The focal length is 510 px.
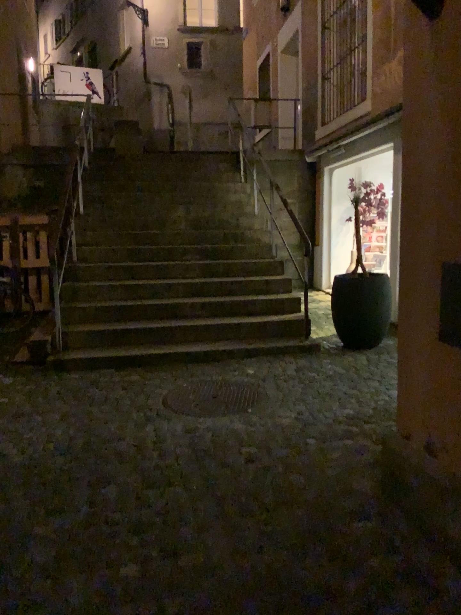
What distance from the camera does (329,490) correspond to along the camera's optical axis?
2.31 meters

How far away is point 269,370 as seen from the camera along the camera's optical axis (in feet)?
13.6

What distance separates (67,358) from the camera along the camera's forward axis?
4.31 metres

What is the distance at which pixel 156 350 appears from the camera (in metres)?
4.50

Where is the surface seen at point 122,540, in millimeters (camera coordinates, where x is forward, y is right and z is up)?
(2016, -426, -954)

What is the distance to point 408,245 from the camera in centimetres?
202

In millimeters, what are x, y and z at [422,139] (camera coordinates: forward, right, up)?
(1901, 725, 606)

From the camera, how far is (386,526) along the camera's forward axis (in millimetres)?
2055

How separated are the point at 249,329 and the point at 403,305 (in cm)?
282

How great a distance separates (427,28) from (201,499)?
2.11 meters

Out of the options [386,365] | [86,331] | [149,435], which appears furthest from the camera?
[86,331]

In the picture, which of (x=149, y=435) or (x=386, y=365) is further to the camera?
(x=386, y=365)

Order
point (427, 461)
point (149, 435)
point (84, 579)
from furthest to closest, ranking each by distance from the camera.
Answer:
point (149, 435) → point (427, 461) → point (84, 579)

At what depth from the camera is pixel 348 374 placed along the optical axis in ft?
12.8

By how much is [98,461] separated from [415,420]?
1.59m

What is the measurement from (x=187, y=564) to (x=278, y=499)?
1.79 ft

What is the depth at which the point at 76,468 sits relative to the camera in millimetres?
2572

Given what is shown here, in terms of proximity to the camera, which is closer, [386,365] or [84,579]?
[84,579]

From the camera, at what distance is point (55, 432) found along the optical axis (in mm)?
2992

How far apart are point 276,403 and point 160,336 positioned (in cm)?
164

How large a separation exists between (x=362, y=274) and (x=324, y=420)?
6.47ft

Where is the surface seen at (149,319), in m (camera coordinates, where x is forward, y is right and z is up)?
(4.88, -0.78, -0.18)
